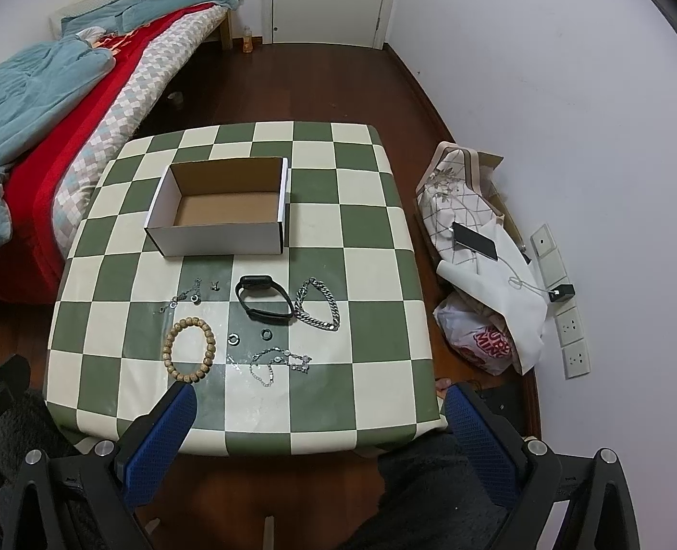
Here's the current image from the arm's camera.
Q1. How far off is the empty cardboard box at <222, 242> from the spot at <384, 330>?
A1. 22.4 cm

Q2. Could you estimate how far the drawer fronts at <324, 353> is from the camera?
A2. No drawer fronts in this image

Q3. The spot at <262, 333> vs the spot at <435, 309>: is the first one farther from the camera? Yes or no?
A3. No

Q4. What is the depth value of the spot at <361, 447>?
A4. 29.2 cm

Q5. quick q: the spot at <332, 191> farther from cam than the table at <362, 280>? Yes or no?
A5. Yes

